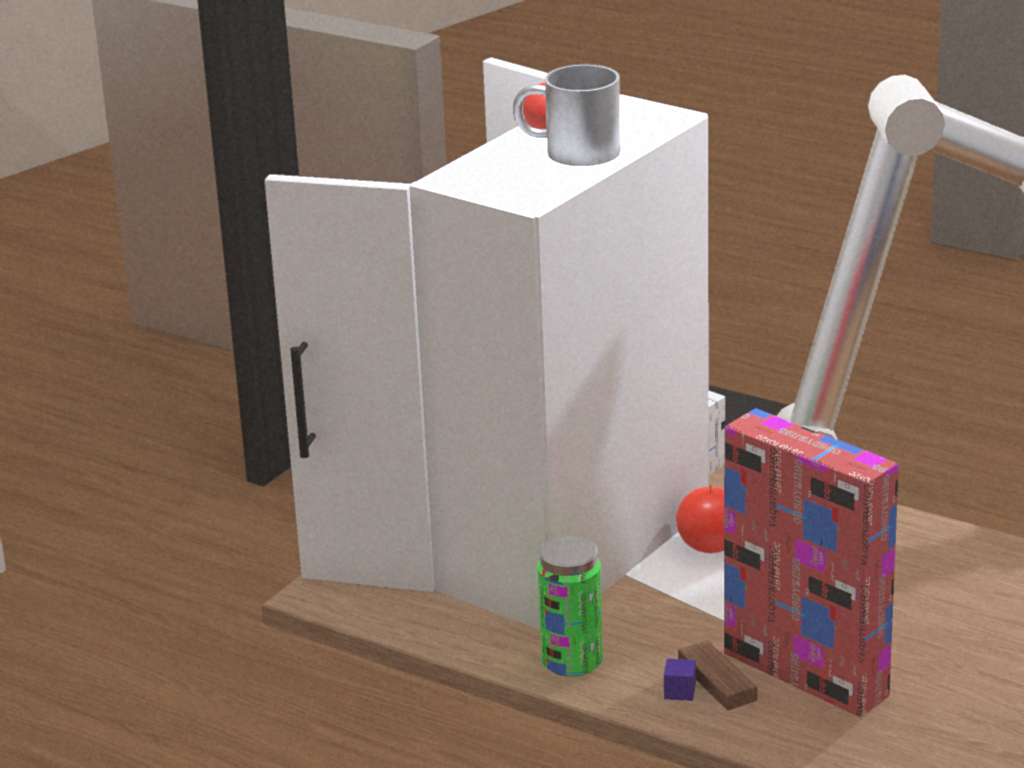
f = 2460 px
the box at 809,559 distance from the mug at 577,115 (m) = 0.5
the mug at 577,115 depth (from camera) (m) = 2.6
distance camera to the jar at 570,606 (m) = 2.6
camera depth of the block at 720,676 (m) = 2.6
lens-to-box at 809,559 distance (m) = 2.6
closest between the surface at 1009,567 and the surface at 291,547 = surface at 1009,567
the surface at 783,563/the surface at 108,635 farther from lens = surface at 108,635
